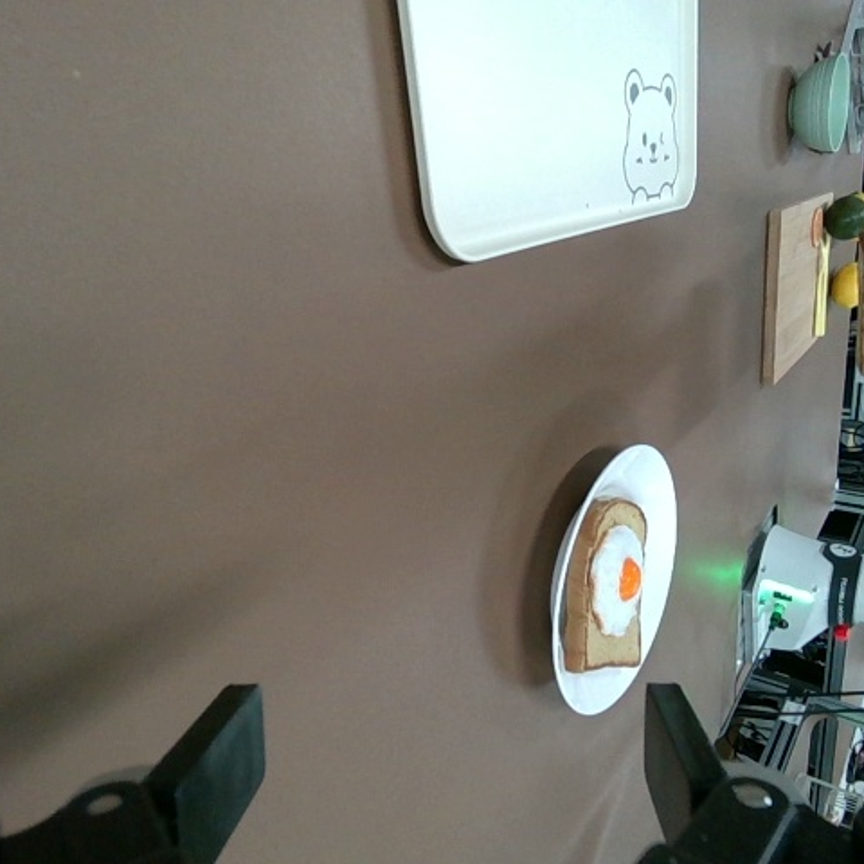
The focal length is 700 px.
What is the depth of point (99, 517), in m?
0.249
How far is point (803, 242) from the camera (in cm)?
101.1
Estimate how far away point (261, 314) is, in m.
0.294
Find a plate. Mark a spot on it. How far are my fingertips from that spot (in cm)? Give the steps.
Where the fingertips would meet: pixel (455, 703), depth ≈ 16.4 cm
Plate: pixel (632, 486), depth ≈ 59.3 cm
Forward = object depth − fingertip depth = 59.3 − 16.4 = 42.9 cm
Right of the fingertips ≈ 12.4 cm
Down from the fingertips ≈ -2.2 cm
Straight-line distance = √(forward² + right² + down²) = √(42.9² + 12.4² + (-2.2)²) = 44.7 cm
